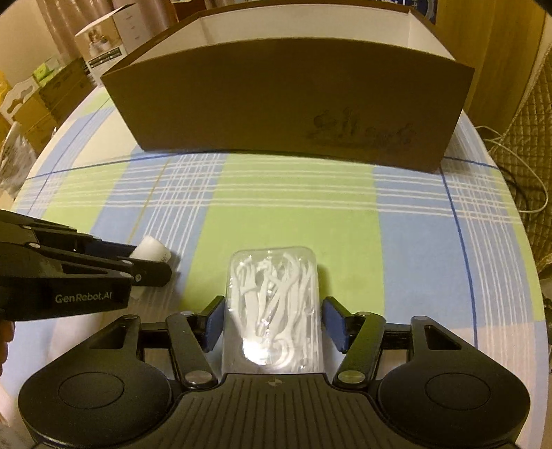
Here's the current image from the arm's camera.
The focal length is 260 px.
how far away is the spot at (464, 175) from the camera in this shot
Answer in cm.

21.5

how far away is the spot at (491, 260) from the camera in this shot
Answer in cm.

16.3

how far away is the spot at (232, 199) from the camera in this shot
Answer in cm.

23.3

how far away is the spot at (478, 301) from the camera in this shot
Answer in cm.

14.8

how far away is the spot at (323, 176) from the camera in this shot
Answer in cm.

23.4

